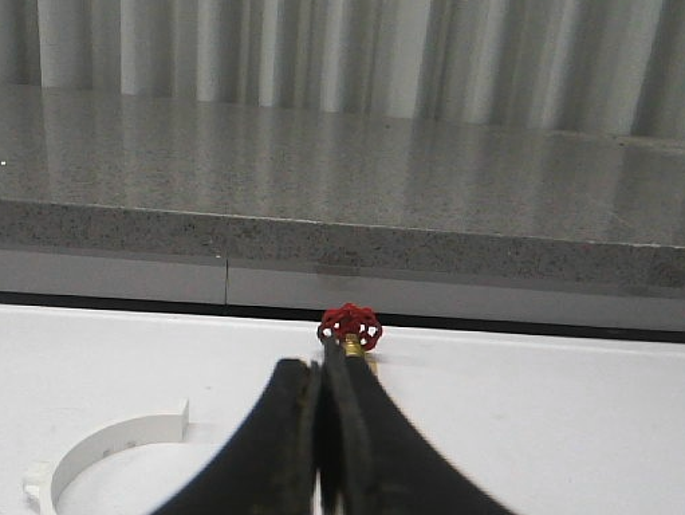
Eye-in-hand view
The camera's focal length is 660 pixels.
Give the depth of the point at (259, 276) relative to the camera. roughly 59.2 cm
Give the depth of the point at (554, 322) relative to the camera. roughly 62.5 cm
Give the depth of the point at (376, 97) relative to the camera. roughly 115.4 cm
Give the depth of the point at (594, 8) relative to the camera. roughly 112.0 cm
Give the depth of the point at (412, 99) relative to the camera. roughly 112.7 cm
